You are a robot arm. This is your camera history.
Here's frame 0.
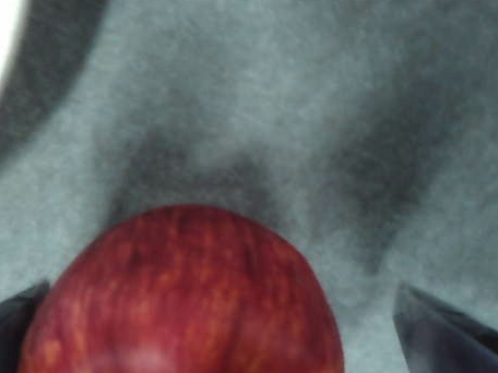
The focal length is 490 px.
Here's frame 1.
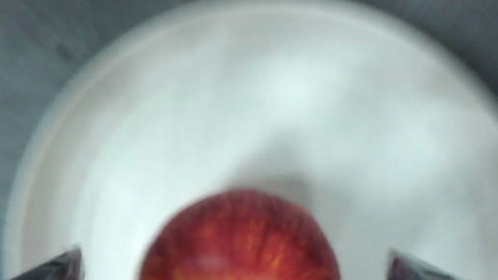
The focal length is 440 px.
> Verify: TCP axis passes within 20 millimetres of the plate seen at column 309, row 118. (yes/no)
no
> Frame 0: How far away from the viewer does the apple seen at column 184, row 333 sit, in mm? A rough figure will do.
82
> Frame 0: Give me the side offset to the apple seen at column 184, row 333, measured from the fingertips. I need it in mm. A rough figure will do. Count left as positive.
7
